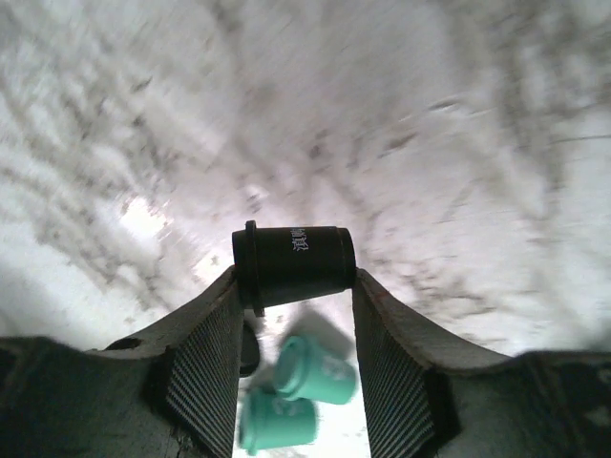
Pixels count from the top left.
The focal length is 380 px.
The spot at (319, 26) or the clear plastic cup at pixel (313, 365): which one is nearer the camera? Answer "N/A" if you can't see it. N/A
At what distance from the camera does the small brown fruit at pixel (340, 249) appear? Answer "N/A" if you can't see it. N/A
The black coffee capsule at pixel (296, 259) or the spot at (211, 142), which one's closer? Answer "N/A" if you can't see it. The black coffee capsule at pixel (296, 259).
